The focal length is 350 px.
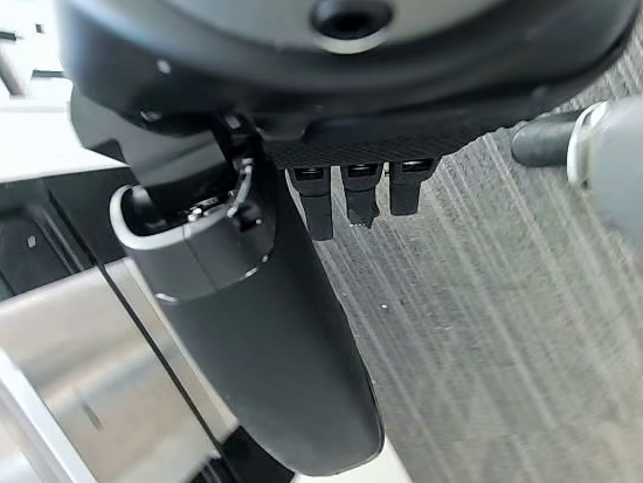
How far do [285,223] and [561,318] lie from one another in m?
0.639

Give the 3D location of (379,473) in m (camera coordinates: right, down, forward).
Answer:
(0.122, 0.485, 0.715)

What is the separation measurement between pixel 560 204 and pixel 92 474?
675mm

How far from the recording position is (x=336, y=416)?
82mm

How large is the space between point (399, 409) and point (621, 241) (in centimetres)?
50.8

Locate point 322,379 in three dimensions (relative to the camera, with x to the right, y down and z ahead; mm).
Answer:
(0, 31, 76)

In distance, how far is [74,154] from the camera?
470mm

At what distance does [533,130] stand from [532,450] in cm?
56.2

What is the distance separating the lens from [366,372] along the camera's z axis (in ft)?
0.301

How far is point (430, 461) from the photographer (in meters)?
0.747

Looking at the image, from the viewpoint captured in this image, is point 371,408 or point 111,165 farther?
point 111,165

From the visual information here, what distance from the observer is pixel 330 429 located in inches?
3.25

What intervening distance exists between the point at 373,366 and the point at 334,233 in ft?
0.997

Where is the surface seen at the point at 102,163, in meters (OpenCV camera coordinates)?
(-0.311, -0.111, 0.496)

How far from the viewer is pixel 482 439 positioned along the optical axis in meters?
0.675

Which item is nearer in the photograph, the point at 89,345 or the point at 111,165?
the point at 89,345

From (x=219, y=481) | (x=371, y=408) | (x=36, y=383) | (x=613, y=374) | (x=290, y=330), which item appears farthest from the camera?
(x=613, y=374)

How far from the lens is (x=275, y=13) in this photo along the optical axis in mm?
41

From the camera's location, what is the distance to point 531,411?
2.022 ft

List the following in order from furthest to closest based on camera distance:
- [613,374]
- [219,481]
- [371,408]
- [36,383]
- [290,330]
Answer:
[613,374] → [219,481] → [36,383] → [371,408] → [290,330]

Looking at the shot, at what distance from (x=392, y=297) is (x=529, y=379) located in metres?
0.266

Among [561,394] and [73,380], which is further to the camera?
[561,394]

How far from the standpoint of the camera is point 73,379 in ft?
1.181
